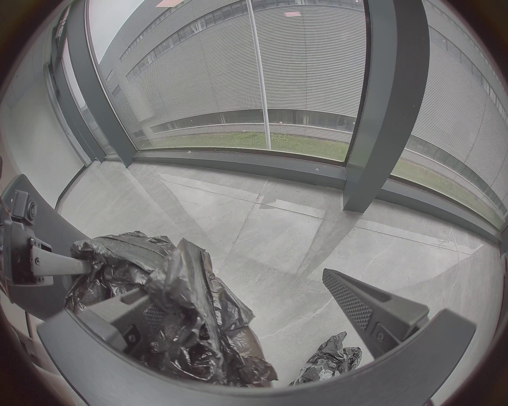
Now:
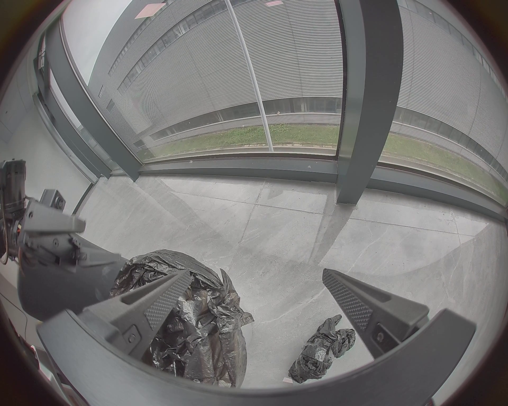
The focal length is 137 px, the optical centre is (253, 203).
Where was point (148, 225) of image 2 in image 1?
[132, 213]
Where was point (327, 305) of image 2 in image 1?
[331, 321]
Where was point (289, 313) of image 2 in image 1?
[286, 328]
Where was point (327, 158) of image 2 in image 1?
[335, 163]
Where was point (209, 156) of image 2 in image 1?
[209, 149]
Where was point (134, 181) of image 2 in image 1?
[127, 167]
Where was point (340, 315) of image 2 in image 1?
[345, 333]
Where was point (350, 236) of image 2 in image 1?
[357, 246]
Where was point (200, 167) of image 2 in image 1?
[199, 159]
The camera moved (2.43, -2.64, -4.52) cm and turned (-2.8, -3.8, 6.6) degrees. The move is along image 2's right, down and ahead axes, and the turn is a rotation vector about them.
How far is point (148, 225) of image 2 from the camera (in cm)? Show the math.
In image 1: (132, 213)
Lens distortion: too large to triangulate
Depth ≈ 55.1 cm
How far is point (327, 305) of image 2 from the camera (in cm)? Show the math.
In image 1: (331, 321)
Lens distortion: too large to triangulate
Depth ≈ 23.8 cm
